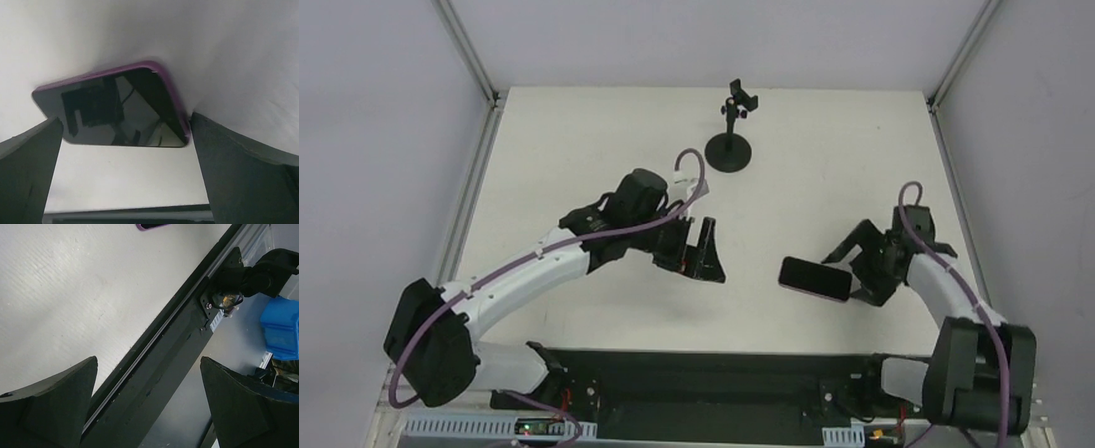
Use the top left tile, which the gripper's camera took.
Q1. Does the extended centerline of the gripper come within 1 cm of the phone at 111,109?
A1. Nope

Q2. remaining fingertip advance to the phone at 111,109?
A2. 2.0 cm

